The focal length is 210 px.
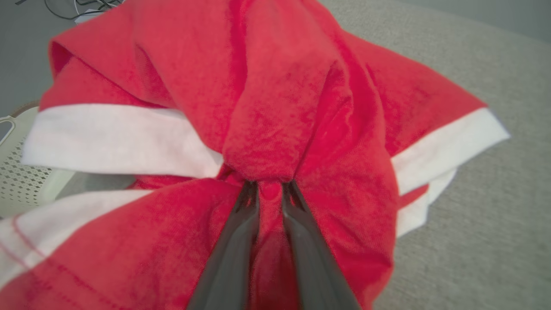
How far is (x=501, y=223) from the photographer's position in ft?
0.265

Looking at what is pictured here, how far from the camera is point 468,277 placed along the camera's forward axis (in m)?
0.074

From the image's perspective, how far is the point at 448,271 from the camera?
0.247ft

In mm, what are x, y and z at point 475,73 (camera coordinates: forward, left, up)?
(119, -118, 53)

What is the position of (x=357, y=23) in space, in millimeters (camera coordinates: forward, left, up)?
(147, -58, 100)

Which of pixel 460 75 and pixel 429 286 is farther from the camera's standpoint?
pixel 460 75

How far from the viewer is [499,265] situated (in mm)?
74

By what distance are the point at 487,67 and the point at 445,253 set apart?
0.397ft

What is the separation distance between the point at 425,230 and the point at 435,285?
0.064 ft

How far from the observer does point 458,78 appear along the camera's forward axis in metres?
0.118

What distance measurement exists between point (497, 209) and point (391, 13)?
0.487ft

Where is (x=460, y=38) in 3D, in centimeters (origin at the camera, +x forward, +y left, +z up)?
(13.6, -12.5, 8.5)

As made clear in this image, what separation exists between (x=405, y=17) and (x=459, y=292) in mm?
175

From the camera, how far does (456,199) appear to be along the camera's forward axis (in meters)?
0.087

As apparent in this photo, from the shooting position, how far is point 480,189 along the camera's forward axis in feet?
0.288

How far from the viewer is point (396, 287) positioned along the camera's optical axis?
2.97 inches

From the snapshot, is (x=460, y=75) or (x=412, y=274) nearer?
(x=412, y=274)

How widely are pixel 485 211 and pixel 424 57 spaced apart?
96 millimetres

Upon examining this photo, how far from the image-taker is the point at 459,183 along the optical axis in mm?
91

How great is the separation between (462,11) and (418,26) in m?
0.052
